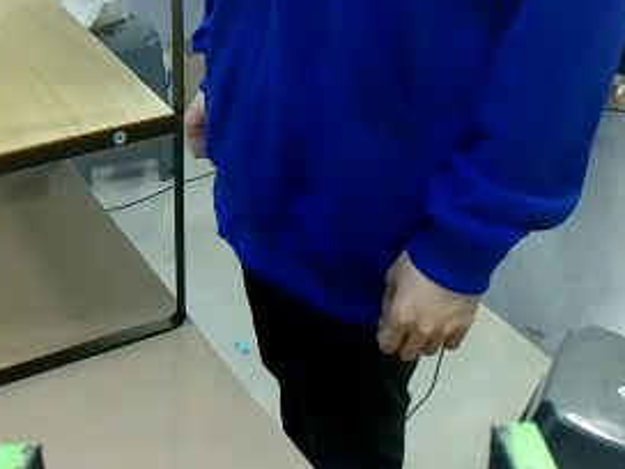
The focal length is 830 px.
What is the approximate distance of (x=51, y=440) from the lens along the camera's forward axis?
0.47 metres

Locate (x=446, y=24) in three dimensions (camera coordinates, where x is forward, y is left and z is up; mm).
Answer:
(569, -96, 147)

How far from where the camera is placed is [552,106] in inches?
21.05

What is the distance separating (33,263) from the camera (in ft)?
1.97

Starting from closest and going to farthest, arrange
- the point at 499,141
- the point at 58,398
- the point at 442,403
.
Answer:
the point at 58,398 < the point at 499,141 < the point at 442,403

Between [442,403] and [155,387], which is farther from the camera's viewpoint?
[442,403]

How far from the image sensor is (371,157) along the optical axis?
0.64 metres

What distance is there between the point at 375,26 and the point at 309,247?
225 mm

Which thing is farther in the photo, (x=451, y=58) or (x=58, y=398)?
(x=451, y=58)

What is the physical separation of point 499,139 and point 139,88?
245 mm

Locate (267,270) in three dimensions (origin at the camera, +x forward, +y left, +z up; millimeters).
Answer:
(783, 42, -34)

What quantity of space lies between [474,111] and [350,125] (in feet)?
0.33

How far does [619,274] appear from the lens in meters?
2.02

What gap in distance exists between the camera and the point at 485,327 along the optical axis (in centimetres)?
182.9

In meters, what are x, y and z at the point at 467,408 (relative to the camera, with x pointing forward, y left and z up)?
(1.625, -0.314, -0.347)

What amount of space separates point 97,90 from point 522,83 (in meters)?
0.28

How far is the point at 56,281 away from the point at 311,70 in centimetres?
25.8

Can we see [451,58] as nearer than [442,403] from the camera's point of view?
Yes

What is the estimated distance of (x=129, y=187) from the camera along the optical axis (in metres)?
2.27

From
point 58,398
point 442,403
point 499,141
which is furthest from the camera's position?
point 442,403

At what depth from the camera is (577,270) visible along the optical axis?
6.672ft

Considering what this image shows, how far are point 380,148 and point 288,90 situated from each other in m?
0.09

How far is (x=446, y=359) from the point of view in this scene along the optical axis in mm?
1740
